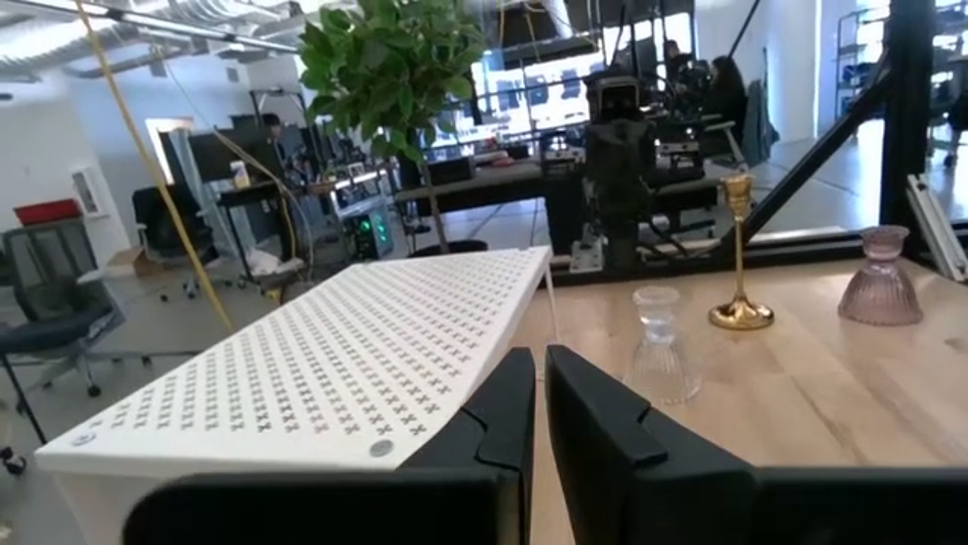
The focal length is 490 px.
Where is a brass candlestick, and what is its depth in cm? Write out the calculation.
Position in the image: (741, 315)
Opposite edges: (741, 174), (741, 329)
Apparent size = 329 - 174 = 155 px
True size: about 16.5 cm
Distance from the camera = focal length * true size / apparent size = 490 * 16.5 / 155 = 52.2 cm
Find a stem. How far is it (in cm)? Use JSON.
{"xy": [421, 165], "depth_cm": 63.9}
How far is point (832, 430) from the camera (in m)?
0.356
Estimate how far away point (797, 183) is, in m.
0.653
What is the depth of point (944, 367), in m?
0.406
